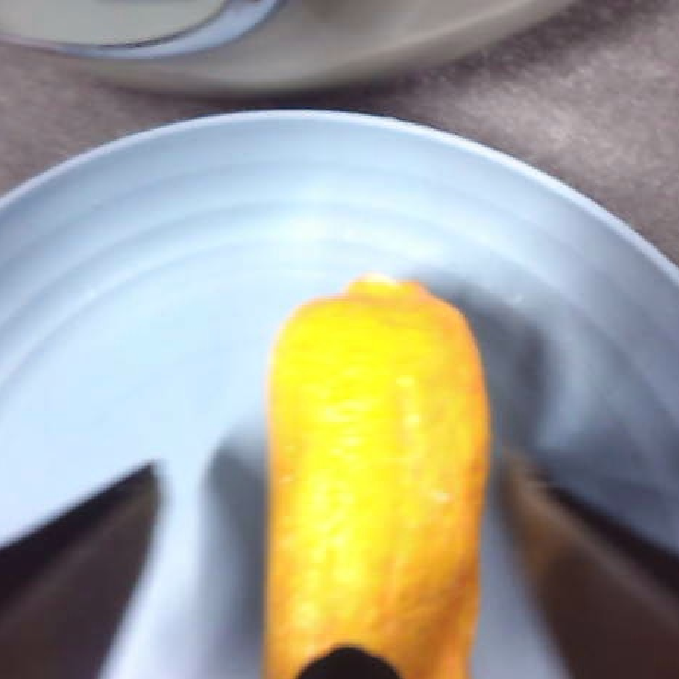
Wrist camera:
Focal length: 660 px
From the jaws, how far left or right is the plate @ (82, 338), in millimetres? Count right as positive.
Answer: -58
